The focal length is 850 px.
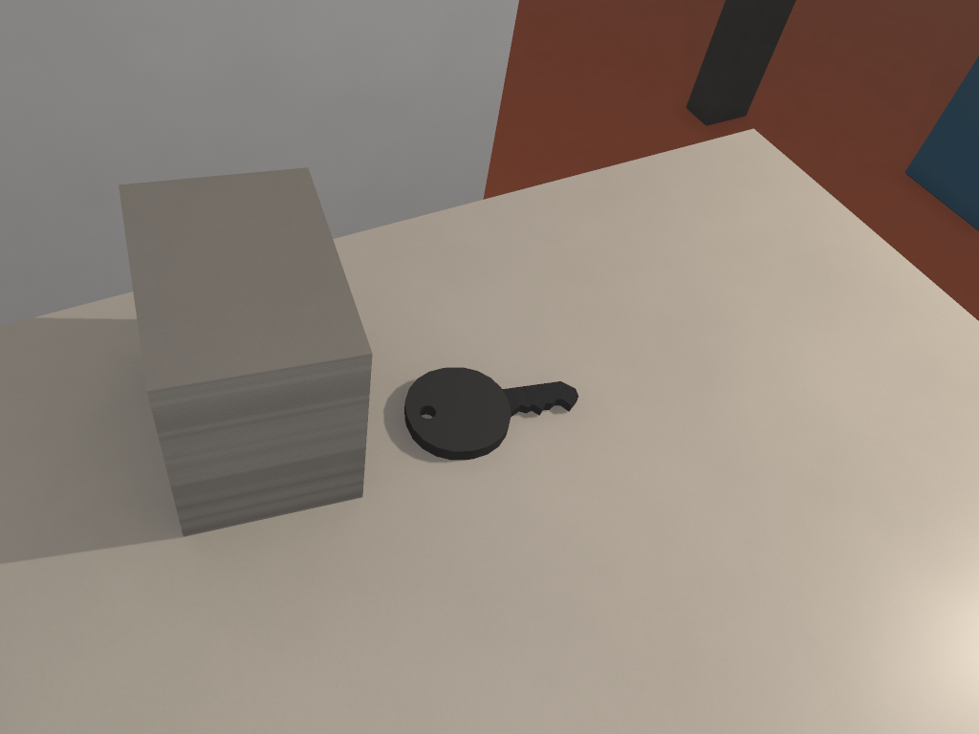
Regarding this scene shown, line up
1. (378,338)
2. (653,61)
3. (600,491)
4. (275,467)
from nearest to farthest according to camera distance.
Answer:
(275,467)
(600,491)
(378,338)
(653,61)

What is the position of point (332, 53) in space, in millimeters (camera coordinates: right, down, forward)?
(-75, -149, 407)

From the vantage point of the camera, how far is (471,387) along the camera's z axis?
0.703 ft

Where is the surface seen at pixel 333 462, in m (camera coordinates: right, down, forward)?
(-0.033, 0.020, 0.179)

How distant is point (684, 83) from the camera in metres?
2.02

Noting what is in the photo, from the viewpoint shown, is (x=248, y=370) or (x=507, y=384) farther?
(x=507, y=384)

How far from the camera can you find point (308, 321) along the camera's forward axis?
15.9 cm

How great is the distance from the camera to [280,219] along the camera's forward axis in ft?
0.58

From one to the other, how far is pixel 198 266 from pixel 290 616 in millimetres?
72

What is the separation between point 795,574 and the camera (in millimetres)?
197

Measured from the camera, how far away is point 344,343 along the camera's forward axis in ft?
0.51

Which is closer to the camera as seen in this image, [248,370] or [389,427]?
[248,370]

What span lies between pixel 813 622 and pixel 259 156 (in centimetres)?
34.3

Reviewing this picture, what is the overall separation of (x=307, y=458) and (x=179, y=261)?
0.05 meters

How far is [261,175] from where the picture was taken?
183 millimetres

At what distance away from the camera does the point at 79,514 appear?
18.1cm

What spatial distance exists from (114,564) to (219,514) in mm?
23
